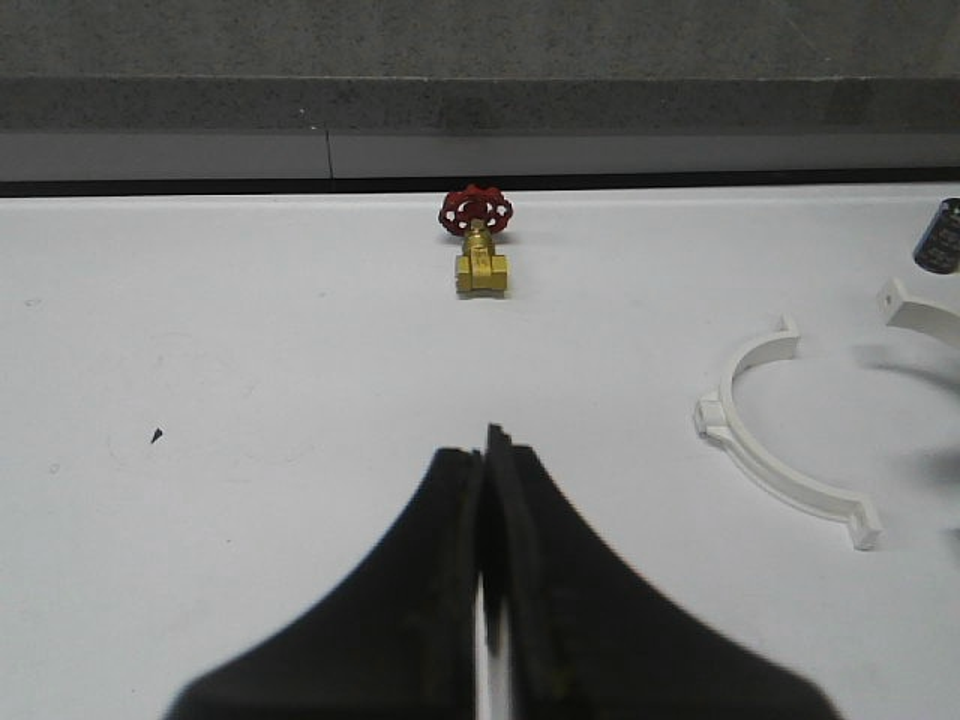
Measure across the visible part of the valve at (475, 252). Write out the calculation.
True span ≈ 7.4 cm
Endpoints: (475, 185), (475, 290)
Span in the image = 290 - 185 = 105 px
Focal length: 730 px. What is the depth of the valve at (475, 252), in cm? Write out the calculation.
Depth = focal length · true span / span in the image = 730 · 7.4 / 105 = 51.4 cm
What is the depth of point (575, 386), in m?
0.44
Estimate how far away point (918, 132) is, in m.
0.58
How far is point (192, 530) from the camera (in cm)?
36.6
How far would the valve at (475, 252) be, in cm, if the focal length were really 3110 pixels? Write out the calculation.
Depth = focal length · true span / span in the image = 3110 · 7.4 / 105 = 219.2 cm
